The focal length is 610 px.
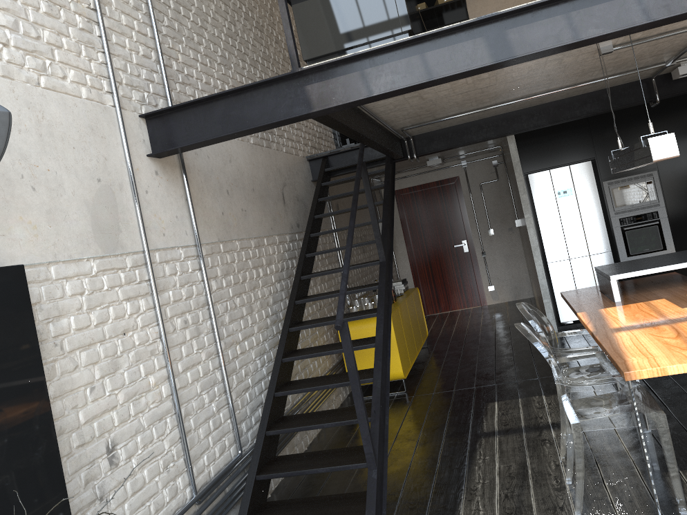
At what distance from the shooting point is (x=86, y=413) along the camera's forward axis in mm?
2624

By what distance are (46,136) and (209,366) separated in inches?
64.9

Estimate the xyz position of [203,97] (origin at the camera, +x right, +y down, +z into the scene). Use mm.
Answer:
(-772, -880, 3323)

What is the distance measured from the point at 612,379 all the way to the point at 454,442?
5.74ft

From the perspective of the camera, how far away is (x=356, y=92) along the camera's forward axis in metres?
3.18

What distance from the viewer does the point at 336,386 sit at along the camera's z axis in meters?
3.89

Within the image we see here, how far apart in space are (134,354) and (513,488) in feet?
7.22

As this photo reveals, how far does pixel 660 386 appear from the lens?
183 inches

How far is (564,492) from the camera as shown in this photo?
11.0ft

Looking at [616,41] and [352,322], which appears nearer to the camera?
[616,41]

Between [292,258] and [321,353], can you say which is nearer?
[321,353]

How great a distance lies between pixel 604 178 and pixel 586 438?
3879mm

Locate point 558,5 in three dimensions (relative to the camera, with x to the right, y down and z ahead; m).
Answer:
(1.05, -1.23, 2.91)

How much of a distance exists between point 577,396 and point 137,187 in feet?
11.9

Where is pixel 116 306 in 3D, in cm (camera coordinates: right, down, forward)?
(-108, 23, 294)

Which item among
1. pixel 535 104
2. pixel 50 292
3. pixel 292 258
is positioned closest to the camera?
pixel 50 292

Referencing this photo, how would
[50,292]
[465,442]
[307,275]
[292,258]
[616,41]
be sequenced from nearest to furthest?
1. [50,292]
2. [616,41]
3. [465,442]
4. [307,275]
5. [292,258]

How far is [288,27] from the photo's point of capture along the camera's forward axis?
10.5 ft

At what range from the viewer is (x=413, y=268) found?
34.6 ft

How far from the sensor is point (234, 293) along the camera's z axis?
13.8ft

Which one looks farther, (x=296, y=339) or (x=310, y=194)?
(x=310, y=194)

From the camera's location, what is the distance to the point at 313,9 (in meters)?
3.23

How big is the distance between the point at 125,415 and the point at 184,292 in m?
0.88
